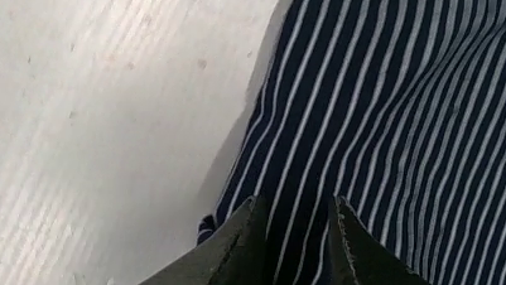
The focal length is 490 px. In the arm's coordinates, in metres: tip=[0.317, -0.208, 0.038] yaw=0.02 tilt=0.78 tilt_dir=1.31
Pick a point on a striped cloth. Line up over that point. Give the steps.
Striped cloth: pixel (478, 61)
Spot straight below the gripper: (282, 185)
Error right in the picture ≈ 0.080 m
Error up in the picture ≈ 0.044 m
Picture right, in the arm's axes = (cos(yaw), sin(yaw)) = (cos(0.02), sin(0.02)) = (1.000, 0.020)
Picture up, in the arm's axes = (-sin(yaw), cos(yaw)) = (-0.020, 1.000)
Move = error right × picture right + error up × picture up = 0.080 × (1.000, 0.020) + 0.044 × (-0.020, 1.000) = (0.079, 0.046) m
New position = tip + move = (0.317, -0.208) + (0.079, 0.046) = (0.396, -0.162) m
Distance to move = √(0.079² + 0.046²) = 0.091 m
Lined up already (within 0.02 m)? 0.091 ≥ 0.02, so no
